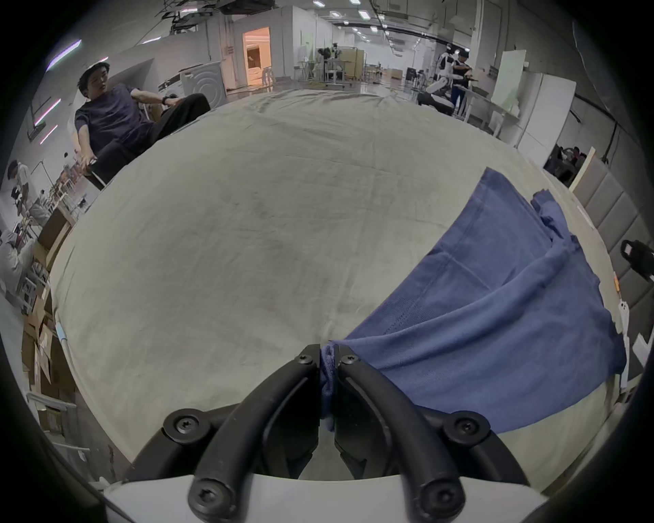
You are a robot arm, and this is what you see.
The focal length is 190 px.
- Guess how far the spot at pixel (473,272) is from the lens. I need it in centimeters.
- roughly 14.2 cm
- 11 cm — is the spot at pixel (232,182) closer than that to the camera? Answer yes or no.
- no
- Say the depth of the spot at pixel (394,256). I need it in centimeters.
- roughly 15.2 cm
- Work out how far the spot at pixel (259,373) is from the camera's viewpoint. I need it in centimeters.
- roughly 10.2 cm
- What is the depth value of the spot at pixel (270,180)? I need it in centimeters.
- roughly 20.7 cm
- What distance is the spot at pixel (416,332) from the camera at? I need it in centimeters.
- roughly 11.5 cm
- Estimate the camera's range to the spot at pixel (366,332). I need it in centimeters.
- roughly 11.7 cm
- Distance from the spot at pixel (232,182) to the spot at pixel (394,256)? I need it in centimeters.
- roughly 20.3 cm
